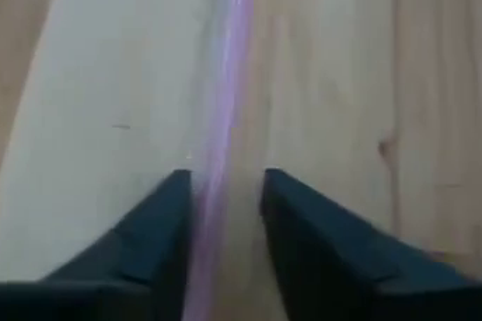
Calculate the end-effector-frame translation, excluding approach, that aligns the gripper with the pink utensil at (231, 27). 0.0 centimetres right, 3.8 centimetres up
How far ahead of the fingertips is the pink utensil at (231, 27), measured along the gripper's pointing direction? roughly 1.5 centimetres
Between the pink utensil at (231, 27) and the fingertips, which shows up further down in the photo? the fingertips
